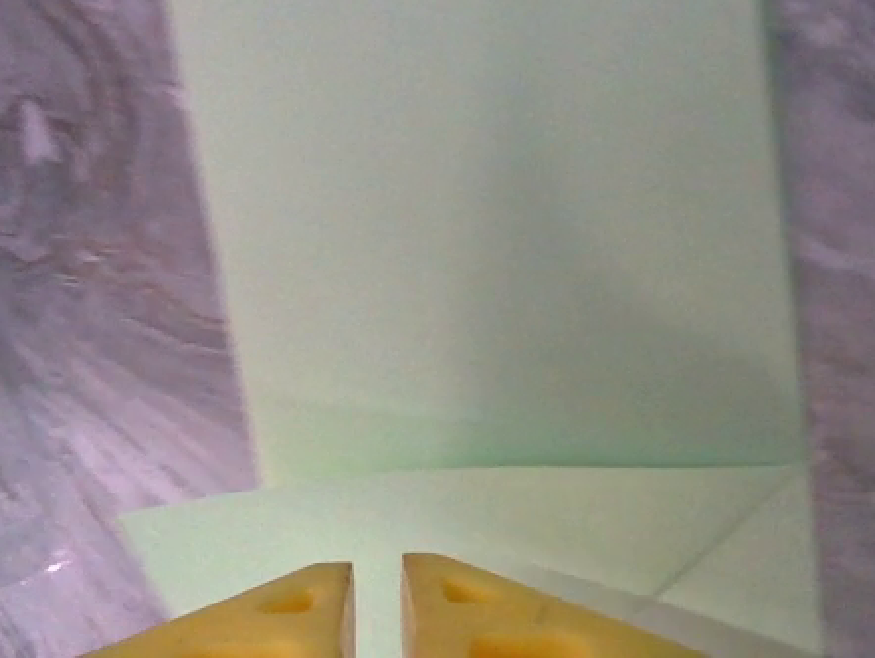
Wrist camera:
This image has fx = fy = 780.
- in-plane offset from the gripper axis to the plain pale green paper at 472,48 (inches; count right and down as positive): [0.5, -2.3]
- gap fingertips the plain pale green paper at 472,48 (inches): 2.7
